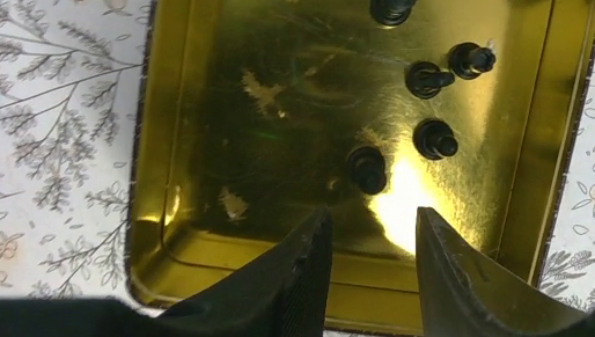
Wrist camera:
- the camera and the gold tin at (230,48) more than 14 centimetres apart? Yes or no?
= Yes
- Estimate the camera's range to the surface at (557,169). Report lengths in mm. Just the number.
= 200
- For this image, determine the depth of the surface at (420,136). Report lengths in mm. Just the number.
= 236
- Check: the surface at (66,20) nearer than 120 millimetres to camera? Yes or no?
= No
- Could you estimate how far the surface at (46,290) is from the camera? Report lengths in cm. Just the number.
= 26.7
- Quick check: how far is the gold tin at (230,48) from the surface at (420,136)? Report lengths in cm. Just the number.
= 9.8
